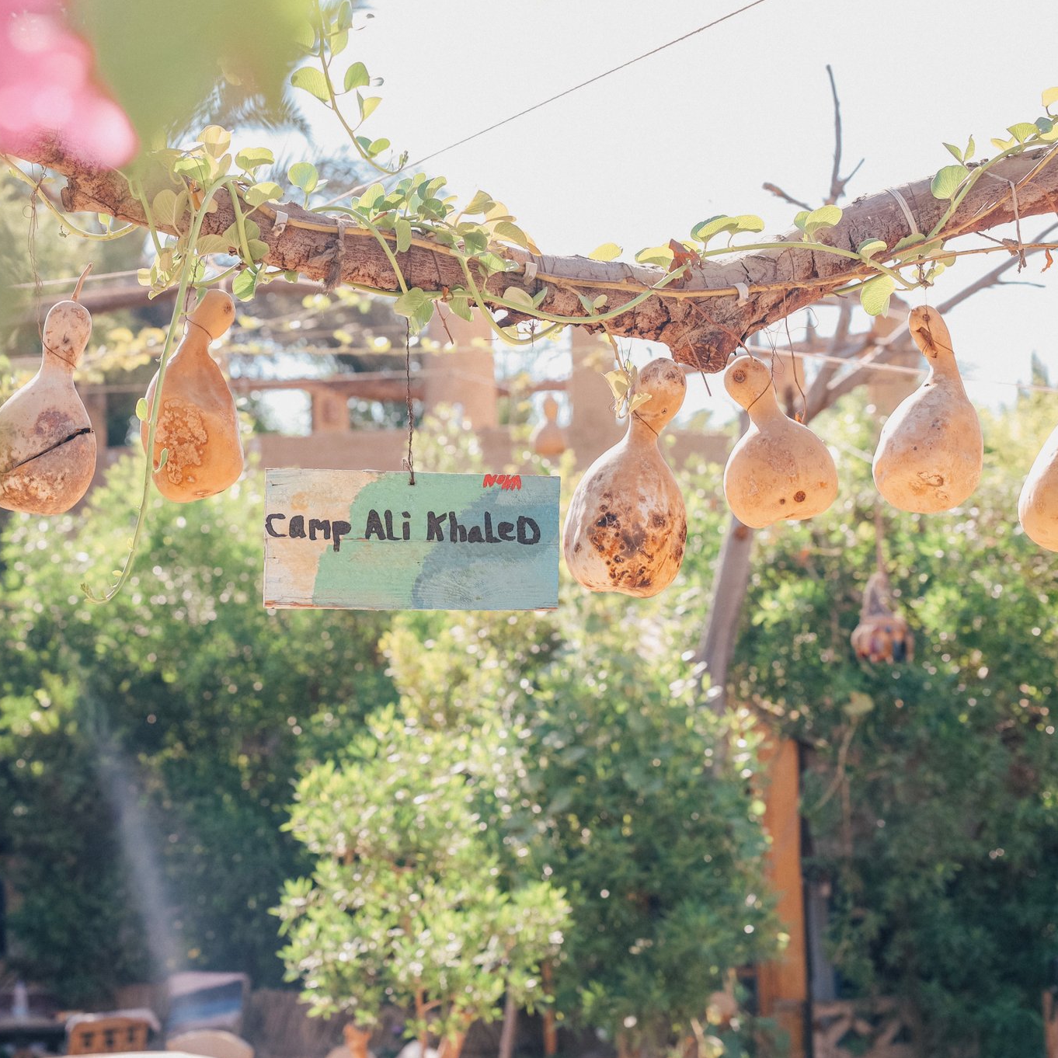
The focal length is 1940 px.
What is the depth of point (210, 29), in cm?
81.9
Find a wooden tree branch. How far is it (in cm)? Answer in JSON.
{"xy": [715, 280], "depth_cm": 202.1}
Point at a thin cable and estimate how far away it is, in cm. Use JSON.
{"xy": [689, 33], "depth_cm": 226.8}
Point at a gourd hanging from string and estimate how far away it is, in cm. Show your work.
Pixel: (633, 499)
Endpoints: (611, 590), (664, 357)
Apparent span = √((664 - 611)² + (590 - 357)²) = 239 px
Actual span ≈ 24.7 cm
Depth = focal length · actual span / apparent span = 1940 · 24.7 / 239 = 200.5 cm
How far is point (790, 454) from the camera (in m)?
2.075
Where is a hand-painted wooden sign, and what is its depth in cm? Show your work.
Pixel: (409, 540)
Endpoints: (269, 540), (557, 540)
Apparent span = 557 - 269 = 288 px
Actual span ≈ 30.0 cm
Depth = focal length · actual span / apparent span = 1940 · 30.0 / 288 = 202.1 cm
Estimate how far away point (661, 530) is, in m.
2.007
